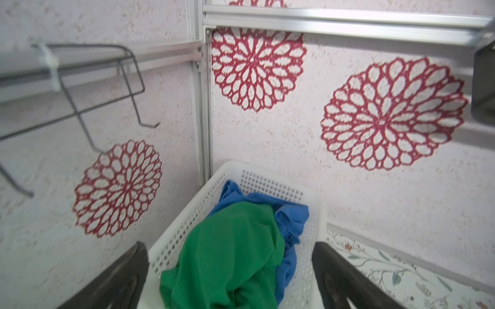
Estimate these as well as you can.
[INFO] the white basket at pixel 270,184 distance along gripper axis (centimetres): 30.9
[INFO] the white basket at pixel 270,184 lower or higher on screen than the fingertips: higher
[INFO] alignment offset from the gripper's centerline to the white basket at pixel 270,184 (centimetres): right by 9.9; down by 18.4
